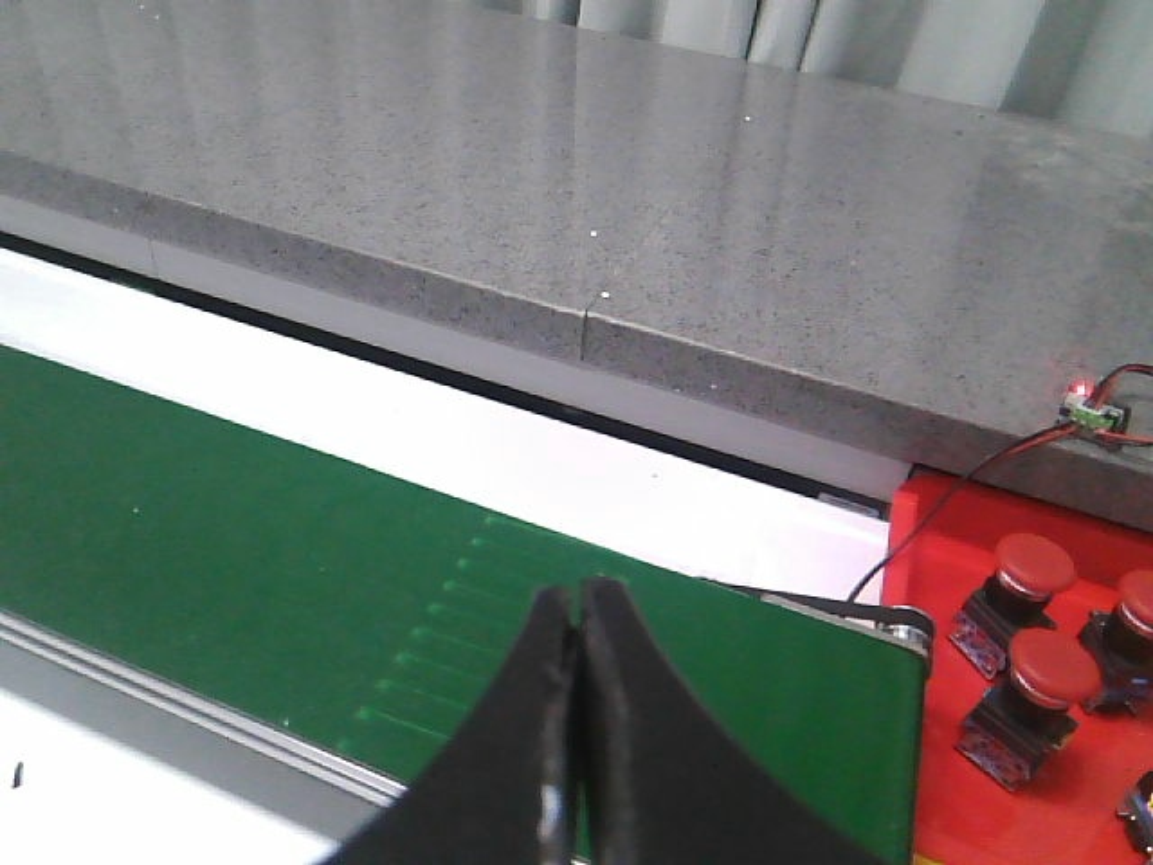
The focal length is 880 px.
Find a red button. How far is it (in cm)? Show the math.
Location: (1034, 566)
Edges: (998, 566), (1072, 566)
Size in pixels = 1072 - 998 = 74 px
Real size ~ 3.6 cm
Distance from the camera = focal length * real size / size in pixels = 880 * 3.6 / 74 = 42.8 cm
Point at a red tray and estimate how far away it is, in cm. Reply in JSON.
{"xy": [970, 820], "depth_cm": 41.4}
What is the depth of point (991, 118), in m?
0.948
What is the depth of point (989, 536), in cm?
54.8
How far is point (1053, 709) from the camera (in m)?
0.394
